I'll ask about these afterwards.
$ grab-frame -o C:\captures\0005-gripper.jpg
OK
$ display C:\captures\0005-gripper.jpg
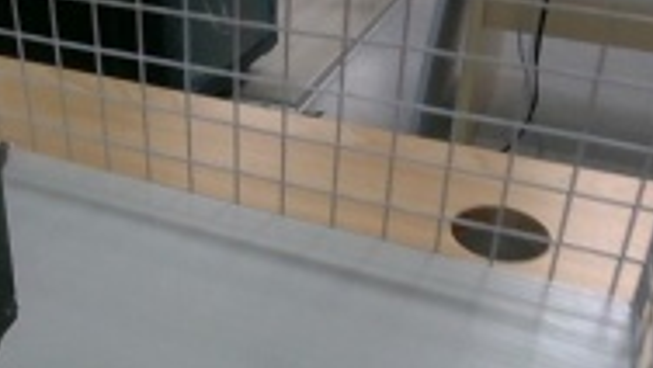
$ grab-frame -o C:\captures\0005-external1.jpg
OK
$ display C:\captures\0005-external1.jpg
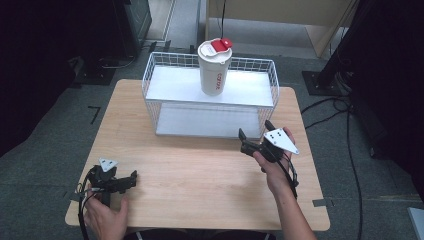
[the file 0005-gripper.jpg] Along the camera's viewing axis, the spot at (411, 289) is 356 millimeters out.
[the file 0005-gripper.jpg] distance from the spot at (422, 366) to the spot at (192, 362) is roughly 93 millimeters
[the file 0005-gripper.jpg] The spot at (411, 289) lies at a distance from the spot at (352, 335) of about 41 millimeters.
